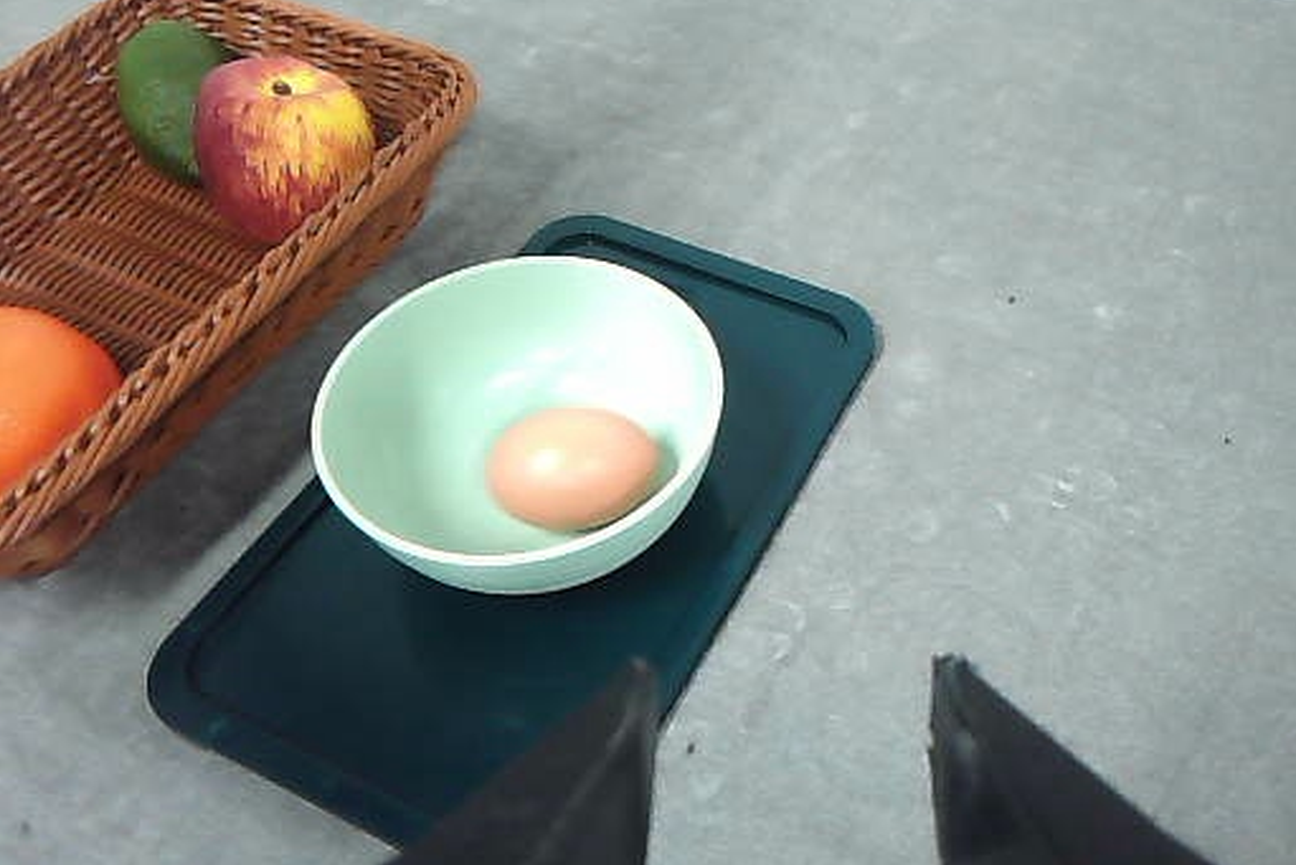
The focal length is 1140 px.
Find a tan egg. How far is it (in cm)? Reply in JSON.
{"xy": [571, 468], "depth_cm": 38.6}
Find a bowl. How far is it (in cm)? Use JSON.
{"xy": [442, 391], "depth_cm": 42.4}
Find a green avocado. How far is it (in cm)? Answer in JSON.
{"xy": [168, 74], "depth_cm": 49.3}
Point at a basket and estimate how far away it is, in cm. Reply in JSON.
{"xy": [135, 252], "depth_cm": 50.7}
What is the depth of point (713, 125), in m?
0.570
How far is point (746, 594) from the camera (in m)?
0.407
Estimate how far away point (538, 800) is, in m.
0.092
